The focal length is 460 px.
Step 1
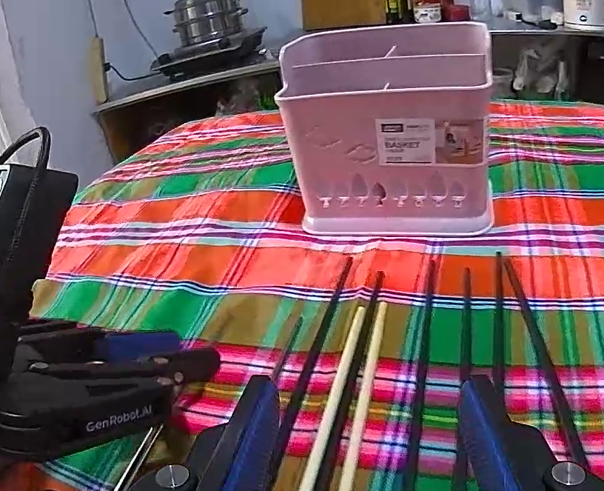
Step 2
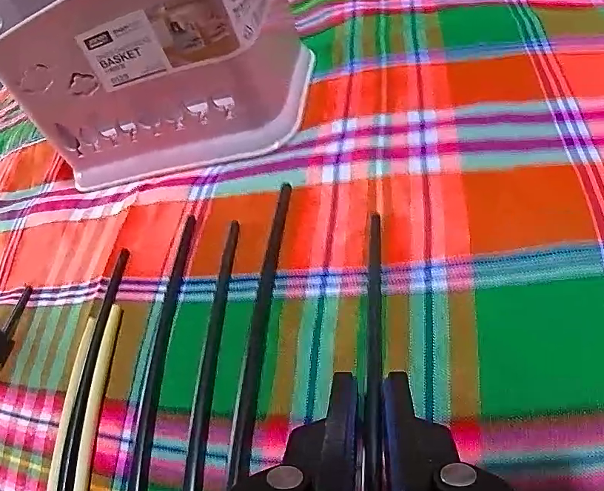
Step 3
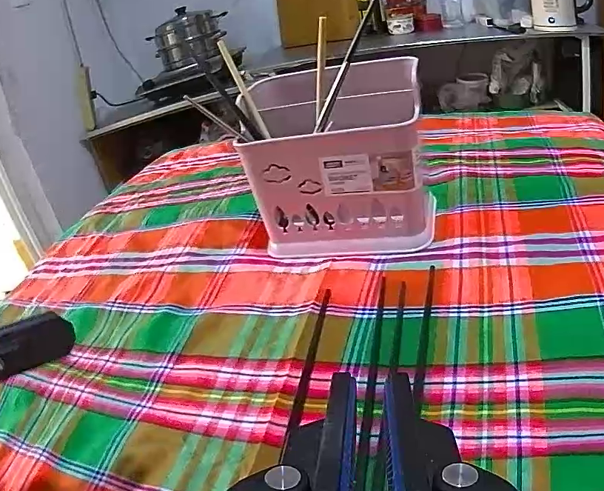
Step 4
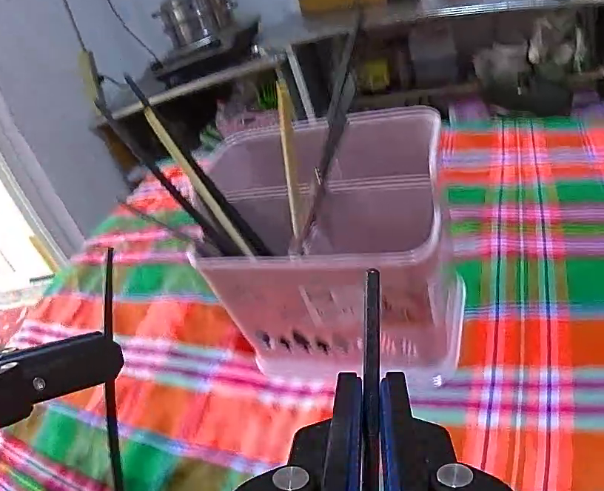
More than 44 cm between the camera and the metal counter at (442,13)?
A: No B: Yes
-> B
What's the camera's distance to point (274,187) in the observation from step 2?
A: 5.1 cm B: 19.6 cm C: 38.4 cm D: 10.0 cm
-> B
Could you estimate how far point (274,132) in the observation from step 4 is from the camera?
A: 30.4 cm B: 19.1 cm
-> A
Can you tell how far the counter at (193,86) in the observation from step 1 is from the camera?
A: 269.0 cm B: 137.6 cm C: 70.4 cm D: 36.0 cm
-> B
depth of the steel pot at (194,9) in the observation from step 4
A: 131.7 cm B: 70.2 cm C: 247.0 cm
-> A
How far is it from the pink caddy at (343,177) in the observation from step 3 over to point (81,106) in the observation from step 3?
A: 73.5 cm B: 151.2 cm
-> B
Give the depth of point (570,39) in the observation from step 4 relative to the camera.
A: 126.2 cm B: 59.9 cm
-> A
